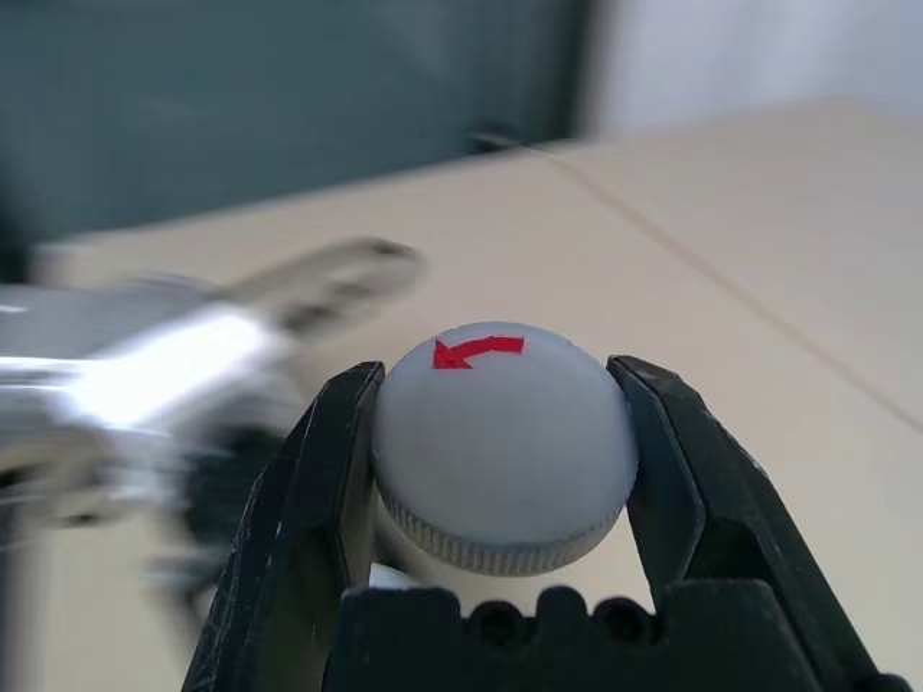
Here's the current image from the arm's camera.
Prompt: Please work out how wide the round grey cap at (505, 441) is.
(a) 2.4 cm
(b) 1.2 cm
(c) 4.8 cm
(d) 0.6 cm
Response: c

